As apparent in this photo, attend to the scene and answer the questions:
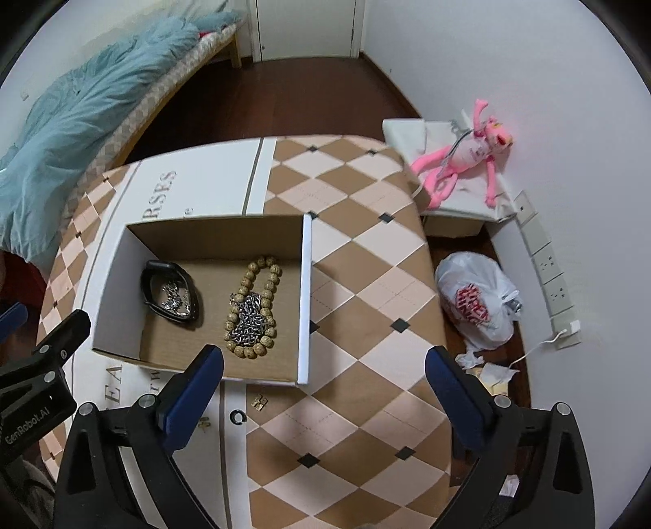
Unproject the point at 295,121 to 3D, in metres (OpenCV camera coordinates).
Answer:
(-0.141, -0.779, 1.080)

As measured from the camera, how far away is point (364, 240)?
25.8 cm

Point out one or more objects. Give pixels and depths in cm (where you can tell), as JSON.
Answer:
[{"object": "open cardboard box", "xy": [306, 293], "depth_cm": 15.7}, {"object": "small black ring", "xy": [238, 416]}, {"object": "diamond-patterned tabletop", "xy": [366, 285], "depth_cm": 23.8}]

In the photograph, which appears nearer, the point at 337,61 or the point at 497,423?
the point at 497,423

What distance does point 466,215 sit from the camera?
611 mm

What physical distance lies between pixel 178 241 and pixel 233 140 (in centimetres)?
105.2

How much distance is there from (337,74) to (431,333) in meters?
1.937

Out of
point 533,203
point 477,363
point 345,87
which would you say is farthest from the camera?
point 345,87

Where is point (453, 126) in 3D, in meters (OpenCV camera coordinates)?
(0.471, -0.544, 0.699)

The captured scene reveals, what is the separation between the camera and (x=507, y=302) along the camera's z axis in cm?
52.1

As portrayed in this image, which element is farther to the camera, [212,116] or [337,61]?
[337,61]

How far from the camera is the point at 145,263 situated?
0.213 meters

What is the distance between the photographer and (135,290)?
0.197m

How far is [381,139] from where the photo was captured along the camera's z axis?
104.4cm

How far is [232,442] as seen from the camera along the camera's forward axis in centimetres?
17.4

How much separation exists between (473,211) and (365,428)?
2.149ft

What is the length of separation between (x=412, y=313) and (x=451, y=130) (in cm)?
83.6

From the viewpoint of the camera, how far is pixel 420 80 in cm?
89.2
